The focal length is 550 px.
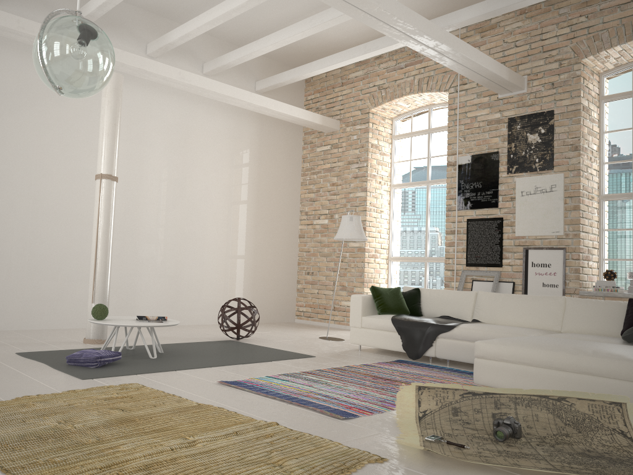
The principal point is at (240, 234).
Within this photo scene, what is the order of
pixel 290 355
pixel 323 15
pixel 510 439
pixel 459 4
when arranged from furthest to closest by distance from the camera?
1. pixel 459 4
2. pixel 323 15
3. pixel 290 355
4. pixel 510 439

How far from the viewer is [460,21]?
6838 millimetres

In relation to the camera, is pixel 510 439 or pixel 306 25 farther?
pixel 306 25

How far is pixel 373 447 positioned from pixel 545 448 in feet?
3.16

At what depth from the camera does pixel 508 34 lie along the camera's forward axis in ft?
25.0

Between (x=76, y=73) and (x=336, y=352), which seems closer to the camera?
(x=76, y=73)

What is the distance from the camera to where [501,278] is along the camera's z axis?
7.45m

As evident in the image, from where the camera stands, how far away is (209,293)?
9.04 metres

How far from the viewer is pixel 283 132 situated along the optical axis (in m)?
10.2

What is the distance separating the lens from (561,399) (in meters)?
3.36

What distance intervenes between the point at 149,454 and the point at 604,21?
7.38 metres

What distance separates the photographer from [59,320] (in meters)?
7.42

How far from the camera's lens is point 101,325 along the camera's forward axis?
6.17 metres

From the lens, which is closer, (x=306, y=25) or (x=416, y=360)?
(x=416, y=360)

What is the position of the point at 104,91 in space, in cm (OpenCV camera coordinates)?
(-157, -165, 636)

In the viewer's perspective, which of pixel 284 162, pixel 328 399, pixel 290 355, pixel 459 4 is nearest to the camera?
pixel 328 399

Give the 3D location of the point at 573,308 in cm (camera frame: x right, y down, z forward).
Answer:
(335, 74, 555)

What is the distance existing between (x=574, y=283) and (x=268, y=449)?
18.6 ft

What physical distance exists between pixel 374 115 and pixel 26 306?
630cm

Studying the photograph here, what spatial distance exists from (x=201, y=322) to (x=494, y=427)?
20.1ft

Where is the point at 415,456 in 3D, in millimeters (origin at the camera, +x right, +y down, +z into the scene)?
(872, 1102, 2745)

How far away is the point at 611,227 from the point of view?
23.3 feet

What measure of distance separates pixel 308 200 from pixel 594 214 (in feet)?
15.1
